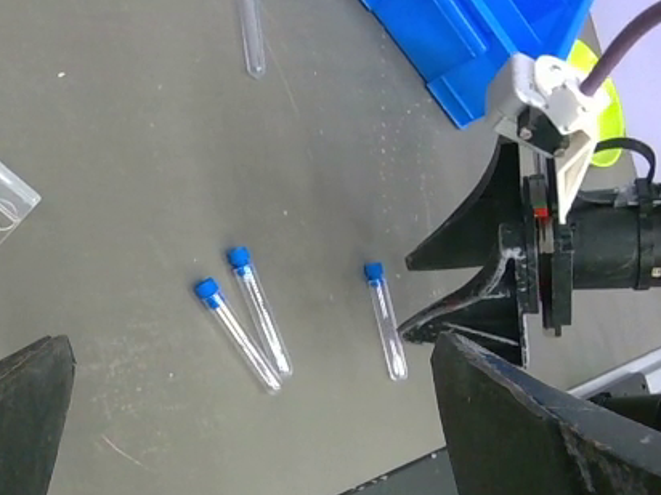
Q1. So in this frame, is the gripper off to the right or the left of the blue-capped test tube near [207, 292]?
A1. Right.

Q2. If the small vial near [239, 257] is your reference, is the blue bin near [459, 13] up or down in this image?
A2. Up.

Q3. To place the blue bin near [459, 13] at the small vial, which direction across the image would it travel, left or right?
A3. Left.

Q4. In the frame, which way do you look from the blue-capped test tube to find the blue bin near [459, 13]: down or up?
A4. Up.

